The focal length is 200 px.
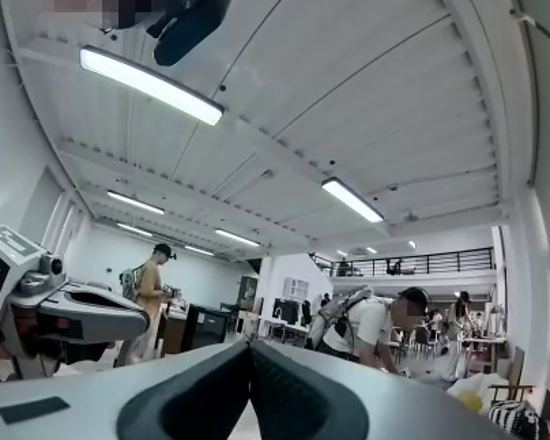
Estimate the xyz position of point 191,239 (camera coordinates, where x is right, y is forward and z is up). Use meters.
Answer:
(-2.130, 4.940, -0.466)

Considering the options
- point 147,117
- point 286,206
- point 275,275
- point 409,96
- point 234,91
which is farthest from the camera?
point 275,275

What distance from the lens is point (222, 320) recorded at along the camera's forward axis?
205.2 cm

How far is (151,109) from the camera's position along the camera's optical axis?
1914 mm

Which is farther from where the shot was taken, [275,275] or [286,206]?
[275,275]

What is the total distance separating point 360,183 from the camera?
269.2 cm

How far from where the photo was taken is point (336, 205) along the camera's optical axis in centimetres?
334.8

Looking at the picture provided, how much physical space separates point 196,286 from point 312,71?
5079 mm

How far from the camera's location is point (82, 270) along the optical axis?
3.839m

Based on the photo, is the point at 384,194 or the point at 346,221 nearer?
the point at 384,194

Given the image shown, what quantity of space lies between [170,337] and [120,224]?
3.469 m

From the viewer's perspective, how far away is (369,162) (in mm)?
2305

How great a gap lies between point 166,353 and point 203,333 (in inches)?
45.11

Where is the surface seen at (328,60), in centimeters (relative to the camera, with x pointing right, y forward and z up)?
(41.5, 133.3, 117.7)

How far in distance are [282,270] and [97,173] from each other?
4.785m

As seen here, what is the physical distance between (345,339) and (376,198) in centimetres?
219.2

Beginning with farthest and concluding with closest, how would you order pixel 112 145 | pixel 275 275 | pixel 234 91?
pixel 275 275 → pixel 112 145 → pixel 234 91

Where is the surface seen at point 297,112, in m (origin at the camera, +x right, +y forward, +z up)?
(0.221, 1.844, 1.007)

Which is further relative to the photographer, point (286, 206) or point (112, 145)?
point (286, 206)

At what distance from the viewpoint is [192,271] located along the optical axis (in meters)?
4.934

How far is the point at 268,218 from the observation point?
14.322ft

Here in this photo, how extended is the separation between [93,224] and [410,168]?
6.614 meters

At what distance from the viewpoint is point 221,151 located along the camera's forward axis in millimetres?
2538
